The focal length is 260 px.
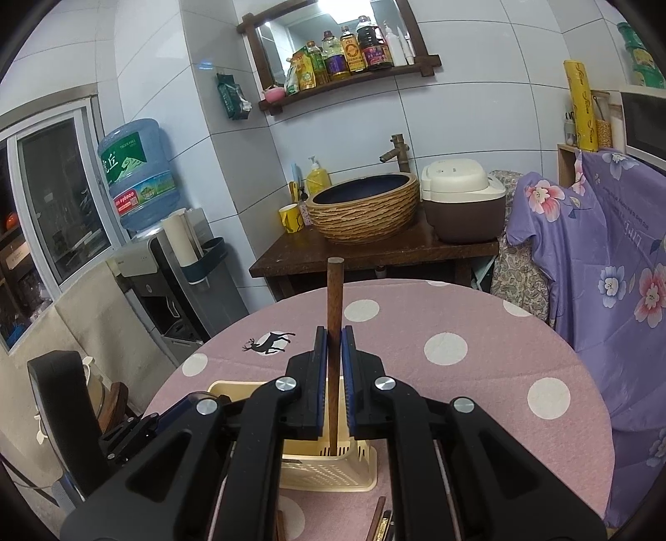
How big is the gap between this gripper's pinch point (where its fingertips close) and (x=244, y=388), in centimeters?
12.7

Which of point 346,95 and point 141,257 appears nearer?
point 141,257

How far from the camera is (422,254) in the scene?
2.146 ft

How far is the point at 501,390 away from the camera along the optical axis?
0.855 feet

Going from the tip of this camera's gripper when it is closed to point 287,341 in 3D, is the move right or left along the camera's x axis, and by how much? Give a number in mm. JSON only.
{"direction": "left", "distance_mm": 90}

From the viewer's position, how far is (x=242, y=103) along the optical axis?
0.746 metres

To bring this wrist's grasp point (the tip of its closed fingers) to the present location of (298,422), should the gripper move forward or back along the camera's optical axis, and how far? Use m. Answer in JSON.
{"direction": "back", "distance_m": 0.065}

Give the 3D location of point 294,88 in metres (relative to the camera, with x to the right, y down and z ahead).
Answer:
(-0.154, -0.712, 0.818)

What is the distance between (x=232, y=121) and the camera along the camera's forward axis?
78.5cm

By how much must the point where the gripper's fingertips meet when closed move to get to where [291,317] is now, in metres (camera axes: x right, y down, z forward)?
(-0.093, 0.068, 0.415)

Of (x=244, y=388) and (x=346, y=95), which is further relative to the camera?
(x=346, y=95)

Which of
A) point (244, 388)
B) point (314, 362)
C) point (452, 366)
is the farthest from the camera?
point (452, 366)

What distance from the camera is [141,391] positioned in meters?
0.765

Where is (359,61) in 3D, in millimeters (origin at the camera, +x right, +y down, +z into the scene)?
(94, -765, 711)

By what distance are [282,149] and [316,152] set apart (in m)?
0.169

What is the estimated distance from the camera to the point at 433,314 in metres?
0.435

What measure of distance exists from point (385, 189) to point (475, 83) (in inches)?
24.18

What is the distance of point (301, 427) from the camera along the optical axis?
0.206 ft

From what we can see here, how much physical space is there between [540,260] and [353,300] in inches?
19.72

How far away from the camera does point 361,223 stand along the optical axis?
703 mm

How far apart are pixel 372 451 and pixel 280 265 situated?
0.651m

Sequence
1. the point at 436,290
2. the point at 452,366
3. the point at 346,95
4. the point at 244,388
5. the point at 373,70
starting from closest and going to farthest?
the point at 244,388 < the point at 452,366 < the point at 436,290 < the point at 373,70 < the point at 346,95

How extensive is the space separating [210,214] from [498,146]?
117.5 centimetres

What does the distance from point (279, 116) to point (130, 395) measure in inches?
54.19

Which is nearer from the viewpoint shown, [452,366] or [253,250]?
[452,366]

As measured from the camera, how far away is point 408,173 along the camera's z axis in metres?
0.845

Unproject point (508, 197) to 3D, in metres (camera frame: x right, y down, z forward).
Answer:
(0.514, -0.209, 0.601)
